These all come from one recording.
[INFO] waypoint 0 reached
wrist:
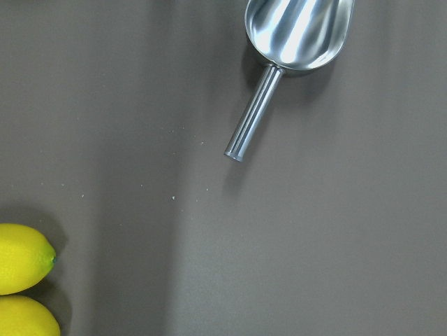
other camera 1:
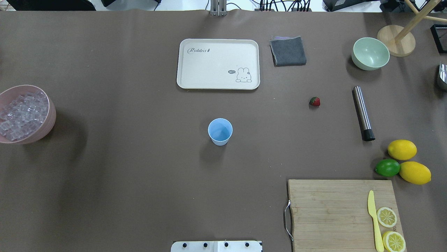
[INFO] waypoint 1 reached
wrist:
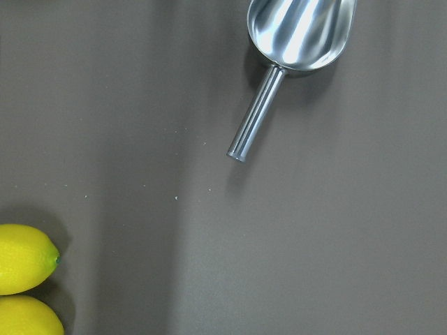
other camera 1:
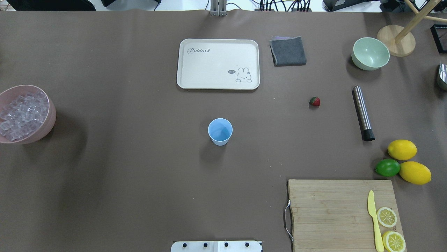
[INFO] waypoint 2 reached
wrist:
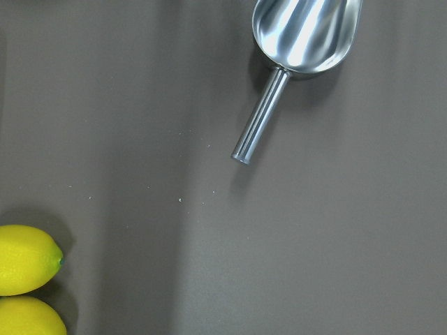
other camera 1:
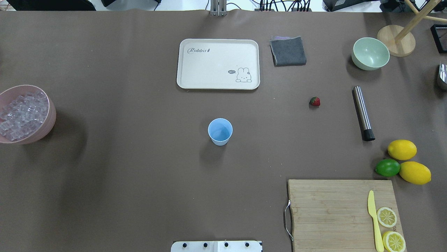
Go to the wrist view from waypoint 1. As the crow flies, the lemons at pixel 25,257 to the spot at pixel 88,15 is 253 millimeters.
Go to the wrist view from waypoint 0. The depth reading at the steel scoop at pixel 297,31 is 317 millimeters.
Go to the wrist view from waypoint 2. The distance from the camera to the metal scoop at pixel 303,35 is 318 millimeters.
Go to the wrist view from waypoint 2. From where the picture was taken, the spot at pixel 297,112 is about 342 millimeters away.
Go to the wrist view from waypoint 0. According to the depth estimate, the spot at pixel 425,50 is 338 millimeters from the camera.
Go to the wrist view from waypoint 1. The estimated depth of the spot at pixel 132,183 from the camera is 347 millimeters.
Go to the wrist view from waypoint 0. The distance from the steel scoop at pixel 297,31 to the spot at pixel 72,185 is 281 millimeters.
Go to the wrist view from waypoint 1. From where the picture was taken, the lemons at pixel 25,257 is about 300 millimeters away.
